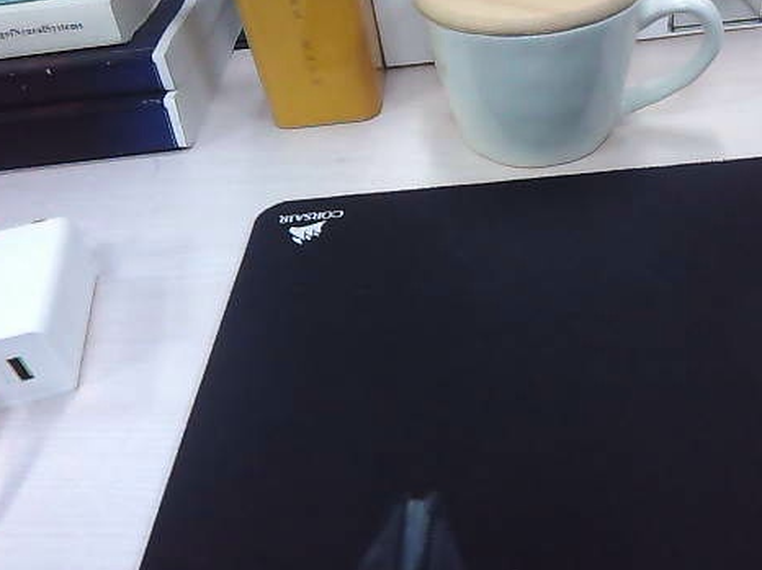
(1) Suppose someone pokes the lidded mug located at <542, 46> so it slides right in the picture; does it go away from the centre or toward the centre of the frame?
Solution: away from the centre
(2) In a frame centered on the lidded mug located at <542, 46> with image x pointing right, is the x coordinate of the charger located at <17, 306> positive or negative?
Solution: negative
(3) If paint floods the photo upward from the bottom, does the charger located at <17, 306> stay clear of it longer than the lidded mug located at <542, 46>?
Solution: no
